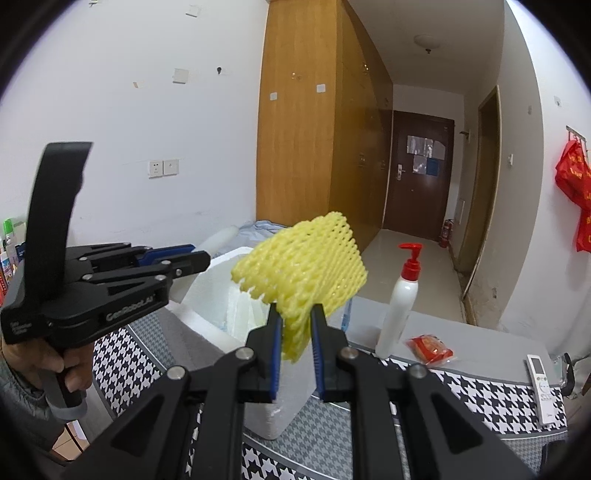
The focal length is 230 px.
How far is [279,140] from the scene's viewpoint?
140.5 centimetres

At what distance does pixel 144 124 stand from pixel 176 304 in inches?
41.82

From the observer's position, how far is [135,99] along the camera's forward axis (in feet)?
2.204

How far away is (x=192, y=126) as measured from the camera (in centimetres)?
101.5

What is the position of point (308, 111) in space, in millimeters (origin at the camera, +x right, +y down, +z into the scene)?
(82, -885, 1233)

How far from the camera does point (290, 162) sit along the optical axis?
1423 millimetres

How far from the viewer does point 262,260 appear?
0.415 ft

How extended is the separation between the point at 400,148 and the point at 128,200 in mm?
3599

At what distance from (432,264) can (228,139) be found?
2.536m

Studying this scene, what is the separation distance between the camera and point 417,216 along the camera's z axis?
10.725 ft

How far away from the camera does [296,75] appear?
1173 millimetres

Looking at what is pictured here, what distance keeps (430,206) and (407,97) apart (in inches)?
72.39

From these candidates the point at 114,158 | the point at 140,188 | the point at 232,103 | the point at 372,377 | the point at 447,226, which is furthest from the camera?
the point at 447,226

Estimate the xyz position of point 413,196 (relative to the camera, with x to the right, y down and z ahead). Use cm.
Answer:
(189.0, -88.0, 321.1)

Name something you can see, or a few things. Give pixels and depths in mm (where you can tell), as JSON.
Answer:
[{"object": "box", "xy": [207, 291], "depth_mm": 281}, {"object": "white remote", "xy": [541, 387]}, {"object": "yellow foam net sleeve", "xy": [303, 266]}, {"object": "houndstooth cloth", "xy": [472, 391]}, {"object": "red packet", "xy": [430, 347], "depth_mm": 320}]

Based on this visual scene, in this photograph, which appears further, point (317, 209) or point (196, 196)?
point (317, 209)

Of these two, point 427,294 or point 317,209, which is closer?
point 317,209

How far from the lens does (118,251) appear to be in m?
0.147
